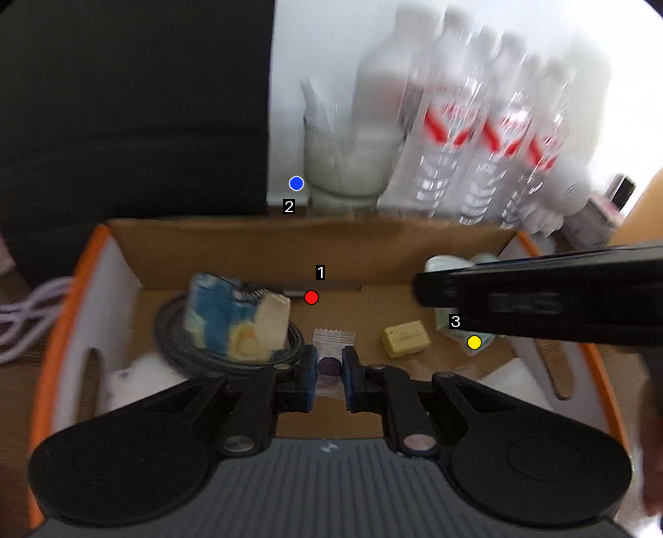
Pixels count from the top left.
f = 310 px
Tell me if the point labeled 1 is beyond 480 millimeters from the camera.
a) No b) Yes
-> a) No
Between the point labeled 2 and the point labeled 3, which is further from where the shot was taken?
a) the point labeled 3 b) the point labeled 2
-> b) the point labeled 2
